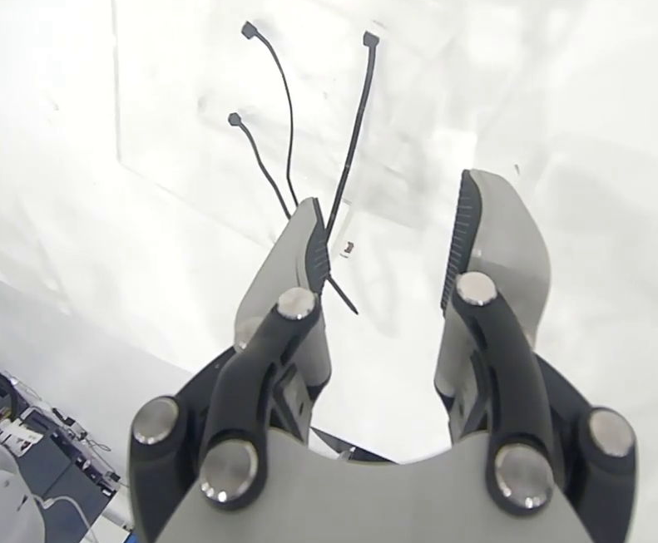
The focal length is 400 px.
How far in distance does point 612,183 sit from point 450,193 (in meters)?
0.06

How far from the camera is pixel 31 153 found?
0.858 feet

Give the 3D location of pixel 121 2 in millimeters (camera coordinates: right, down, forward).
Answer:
(-88, -112, 155)

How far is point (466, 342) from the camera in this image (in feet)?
0.25

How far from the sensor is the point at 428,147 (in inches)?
5.55

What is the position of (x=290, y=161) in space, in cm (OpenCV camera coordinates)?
(-1.5, -4.8, 17.4)

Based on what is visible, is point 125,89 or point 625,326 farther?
point 125,89

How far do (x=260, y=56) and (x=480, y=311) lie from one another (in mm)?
127

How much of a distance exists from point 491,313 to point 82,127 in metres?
0.24

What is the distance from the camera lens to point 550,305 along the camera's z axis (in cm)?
16.6

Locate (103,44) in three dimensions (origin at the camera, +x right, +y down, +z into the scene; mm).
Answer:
(-105, -104, 175)

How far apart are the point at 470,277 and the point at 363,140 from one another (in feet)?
0.30

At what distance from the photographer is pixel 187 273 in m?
0.27

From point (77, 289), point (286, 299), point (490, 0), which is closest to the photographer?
point (286, 299)

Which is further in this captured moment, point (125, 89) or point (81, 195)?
point (81, 195)

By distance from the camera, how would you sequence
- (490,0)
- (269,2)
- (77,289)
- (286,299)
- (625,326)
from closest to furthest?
(286,299) < (490,0) < (269,2) < (625,326) < (77,289)

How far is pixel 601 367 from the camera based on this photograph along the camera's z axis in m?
0.18

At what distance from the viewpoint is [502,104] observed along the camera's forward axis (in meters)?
0.12

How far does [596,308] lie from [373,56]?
134mm

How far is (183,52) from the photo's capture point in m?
0.16

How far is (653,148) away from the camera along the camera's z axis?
109 millimetres

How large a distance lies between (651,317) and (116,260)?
0.32m

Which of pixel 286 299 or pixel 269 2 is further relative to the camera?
pixel 269 2
